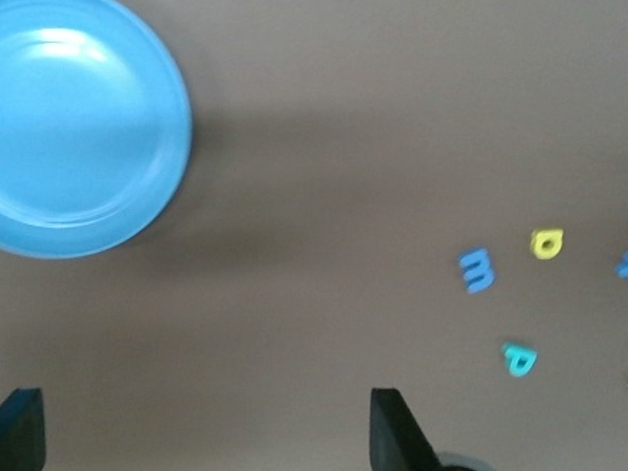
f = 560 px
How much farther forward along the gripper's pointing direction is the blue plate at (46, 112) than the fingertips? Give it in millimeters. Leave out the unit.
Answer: 249
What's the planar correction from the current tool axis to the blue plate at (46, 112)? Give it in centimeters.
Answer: 13.4 to the left and 9.8 up
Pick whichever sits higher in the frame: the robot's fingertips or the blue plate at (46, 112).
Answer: the blue plate at (46, 112)
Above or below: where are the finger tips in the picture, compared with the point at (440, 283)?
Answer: below
